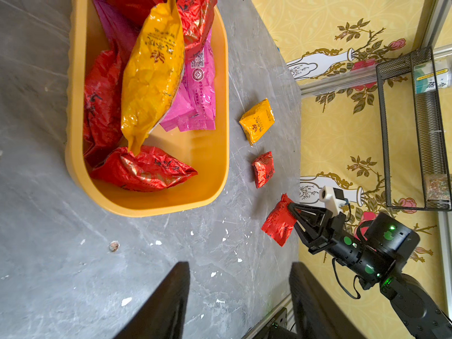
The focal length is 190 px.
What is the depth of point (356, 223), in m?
0.68
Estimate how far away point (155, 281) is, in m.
0.23
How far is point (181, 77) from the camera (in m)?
0.17
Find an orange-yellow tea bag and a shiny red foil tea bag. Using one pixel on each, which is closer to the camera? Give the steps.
Orange-yellow tea bag: pixel (151, 80), depth ≈ 14.5 cm
Shiny red foil tea bag: pixel (153, 172), depth ≈ 18.5 cm
Compare the depths: 14.5 < 18.5
Closer: orange-yellow tea bag
